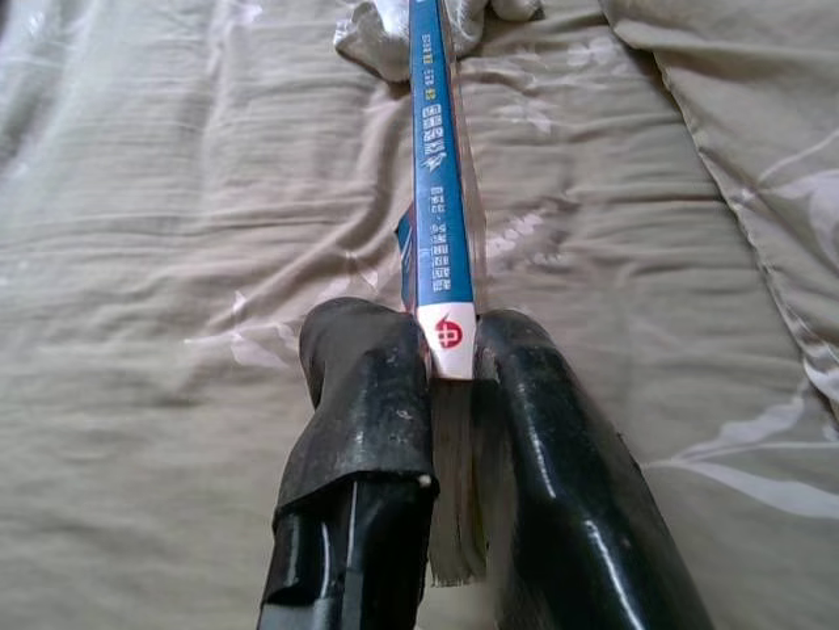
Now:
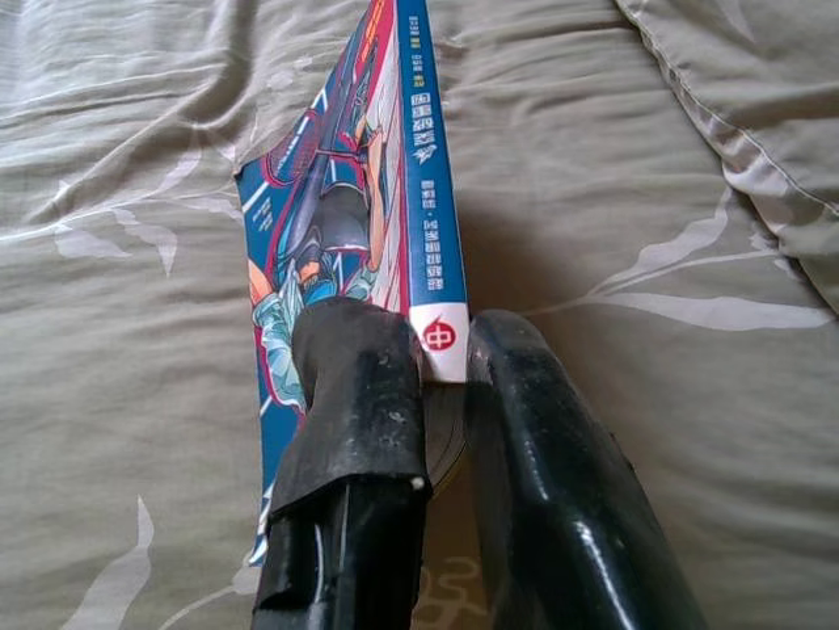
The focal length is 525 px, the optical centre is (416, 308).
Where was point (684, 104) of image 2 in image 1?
[773, 294]
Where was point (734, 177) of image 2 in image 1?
[815, 376]
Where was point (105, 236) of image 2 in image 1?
[270, 348]
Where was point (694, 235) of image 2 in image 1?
[772, 418]
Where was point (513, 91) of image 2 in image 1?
[618, 253]
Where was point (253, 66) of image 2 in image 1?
[393, 197]
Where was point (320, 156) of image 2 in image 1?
hidden
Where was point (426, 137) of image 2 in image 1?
moved
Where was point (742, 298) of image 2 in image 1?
[811, 485]
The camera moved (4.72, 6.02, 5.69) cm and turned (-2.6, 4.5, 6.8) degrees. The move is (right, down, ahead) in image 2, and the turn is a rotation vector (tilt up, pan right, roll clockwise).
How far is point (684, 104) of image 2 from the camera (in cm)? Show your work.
Same point in image 1: (773, 294)
Lens distortion: small
Without the rotation = (773, 294) rotated by (2.6, -4.5, -6.8) degrees = (712, 233)
Parallax in y = 233 - 104 = 129 px
Pixels from centre = 233 - 308 = -75 px
Depth = (focal length * move down - pixels from centre * move ahead) / parallax = (525 * 6.02 - (-75) * 5.69) / 129 = (3160.5 - (-426.75)) / 129 = 3587.25 / 129 = 27.8 cm
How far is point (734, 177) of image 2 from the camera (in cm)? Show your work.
Same point in image 1: (815, 376)
Lens distortion: small
Without the rotation = (815, 376) rotated by (2.6, -4.5, -6.8) degrees = (756, 306)
Parallax in y = 306 - 177 = 129 px
Pixels from centre = 306 - 308 = -2 px
Depth = (focal length * move down - pixels from centre * move ahead) / parallax = (525 * 6.02 - (-2) * 5.69) / 129 = (3160.5 - (-11.38)) / 129 = 3171.88 / 129 = 24.6 cm
